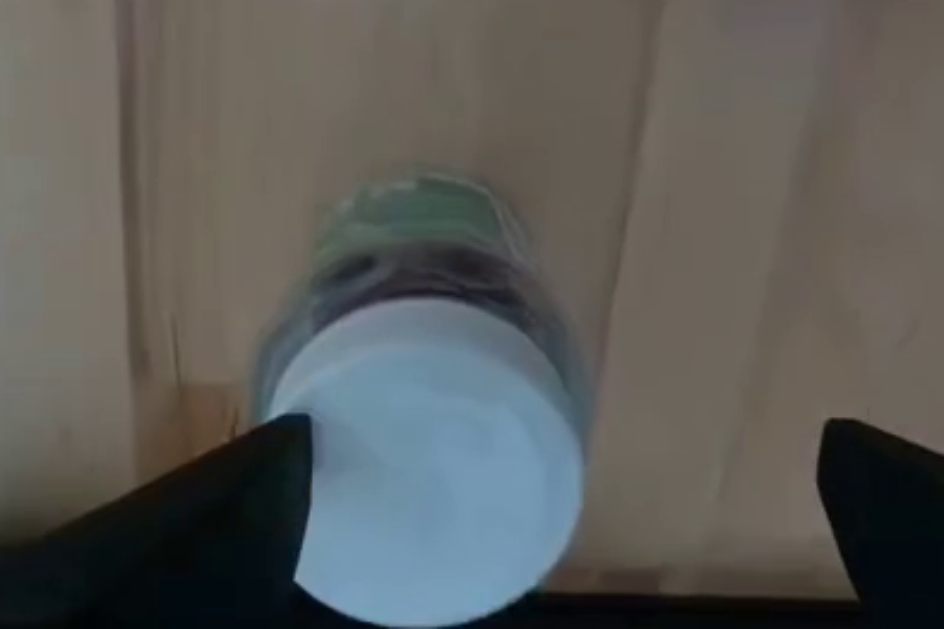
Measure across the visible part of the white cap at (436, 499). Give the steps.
True size ≈ 5.2 cm
Edges: (406, 301), (456, 622)
Size in pixels = √((456 - 406)² + (622 - 301)²) = 325 px
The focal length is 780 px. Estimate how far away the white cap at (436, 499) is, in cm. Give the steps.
Distance from the camera = focal length · true size / size in pixels = 780 · 5.2 / 325 = 12.5 cm
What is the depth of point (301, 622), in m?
0.250
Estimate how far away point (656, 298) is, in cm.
23.9
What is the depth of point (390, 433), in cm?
11.6
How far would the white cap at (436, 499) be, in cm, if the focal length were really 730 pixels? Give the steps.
Distance from the camera = focal length · true size / size in pixels = 730 · 5.2 / 325 = 11.7 cm
